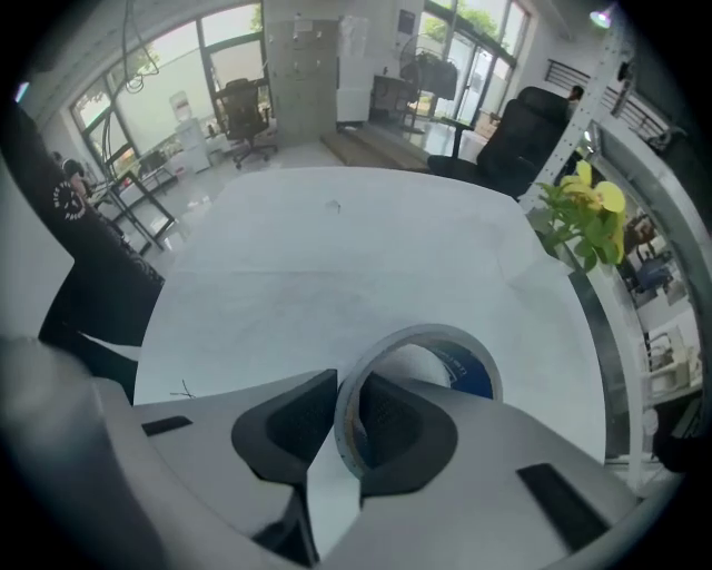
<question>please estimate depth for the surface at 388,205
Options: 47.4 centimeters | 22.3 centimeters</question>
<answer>22.3 centimeters</answer>
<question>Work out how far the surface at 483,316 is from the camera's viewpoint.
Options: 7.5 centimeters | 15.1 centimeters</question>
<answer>15.1 centimeters</answer>
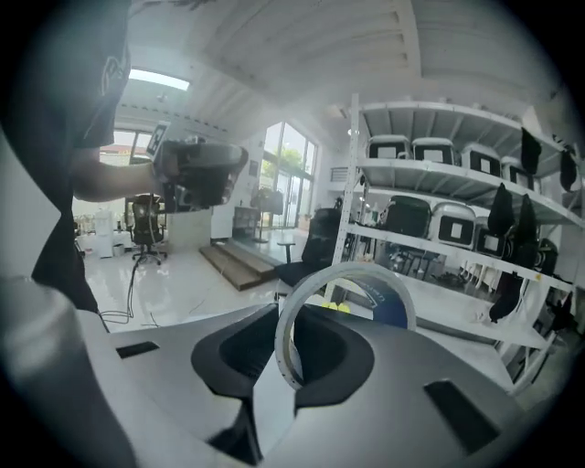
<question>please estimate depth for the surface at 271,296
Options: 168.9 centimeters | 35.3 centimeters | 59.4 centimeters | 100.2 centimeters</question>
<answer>168.9 centimeters</answer>
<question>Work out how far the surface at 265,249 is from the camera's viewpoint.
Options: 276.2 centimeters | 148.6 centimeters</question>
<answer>276.2 centimeters</answer>
